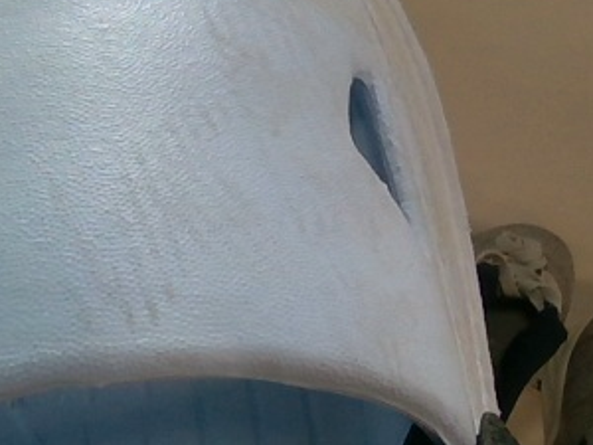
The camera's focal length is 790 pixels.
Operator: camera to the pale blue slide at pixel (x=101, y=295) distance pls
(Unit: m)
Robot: 0.074 metres or so.
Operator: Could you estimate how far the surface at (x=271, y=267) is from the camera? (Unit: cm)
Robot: The depth is 7.9 centimetres.
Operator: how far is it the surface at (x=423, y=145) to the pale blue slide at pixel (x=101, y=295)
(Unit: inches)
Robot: About 2.0 inches apart.
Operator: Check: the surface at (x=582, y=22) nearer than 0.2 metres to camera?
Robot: no
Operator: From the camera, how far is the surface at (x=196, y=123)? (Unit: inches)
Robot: Roughly 3.4 inches.
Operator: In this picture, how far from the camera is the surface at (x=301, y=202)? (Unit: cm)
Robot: About 8.6 centimetres.
